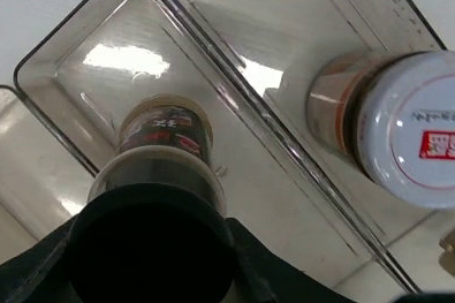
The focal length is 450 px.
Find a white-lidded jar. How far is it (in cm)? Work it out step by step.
Position in the image: (433, 123)
Endpoints: (417, 53), (417, 205)
Apparent span = 205 - 53 = 152 px
True span ≈ 5.9 cm
Distance from the camera = focal length · true span / apparent span = 450 · 5.9 / 152 = 17.5 cm
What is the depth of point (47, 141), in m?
0.273
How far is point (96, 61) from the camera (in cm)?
26.0
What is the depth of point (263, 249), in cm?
10.9
